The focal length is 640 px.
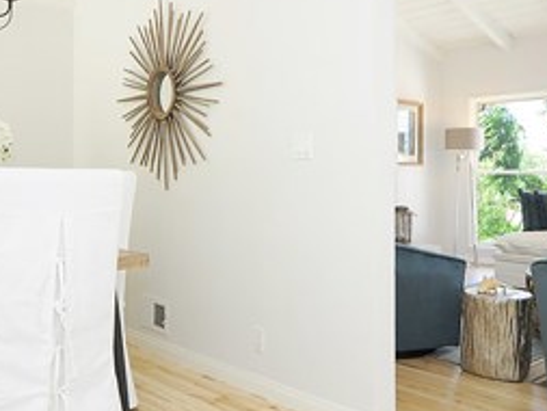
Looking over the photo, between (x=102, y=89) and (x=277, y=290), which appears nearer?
(x=277, y=290)

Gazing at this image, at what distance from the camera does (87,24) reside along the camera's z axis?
175 inches

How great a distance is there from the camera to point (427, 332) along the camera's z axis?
3.62 meters

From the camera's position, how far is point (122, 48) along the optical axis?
413cm

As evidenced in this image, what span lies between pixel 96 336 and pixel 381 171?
123 centimetres

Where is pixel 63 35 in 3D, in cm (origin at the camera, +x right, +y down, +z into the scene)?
(-149, -122, 455)

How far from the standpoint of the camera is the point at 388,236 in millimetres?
2608

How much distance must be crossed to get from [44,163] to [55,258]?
9.15 ft

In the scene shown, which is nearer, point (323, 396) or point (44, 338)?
point (44, 338)

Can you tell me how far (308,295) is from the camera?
2.90 metres

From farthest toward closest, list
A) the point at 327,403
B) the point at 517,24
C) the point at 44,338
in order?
the point at 517,24
the point at 327,403
the point at 44,338

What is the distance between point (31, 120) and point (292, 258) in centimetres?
244

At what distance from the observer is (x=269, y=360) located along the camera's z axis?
310 centimetres

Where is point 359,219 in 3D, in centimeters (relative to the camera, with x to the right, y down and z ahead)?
(36, 5, 265)

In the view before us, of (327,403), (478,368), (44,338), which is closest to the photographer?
(44,338)

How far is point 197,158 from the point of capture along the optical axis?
3496mm

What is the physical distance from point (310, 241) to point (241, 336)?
27.4 inches

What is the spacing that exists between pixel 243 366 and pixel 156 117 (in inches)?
59.3

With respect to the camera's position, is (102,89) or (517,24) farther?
(517,24)

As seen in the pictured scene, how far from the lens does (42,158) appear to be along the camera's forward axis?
451 centimetres

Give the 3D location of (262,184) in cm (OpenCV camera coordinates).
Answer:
(-5, -11, 311)

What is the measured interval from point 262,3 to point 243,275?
1345 mm

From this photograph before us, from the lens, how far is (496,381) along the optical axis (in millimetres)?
3260
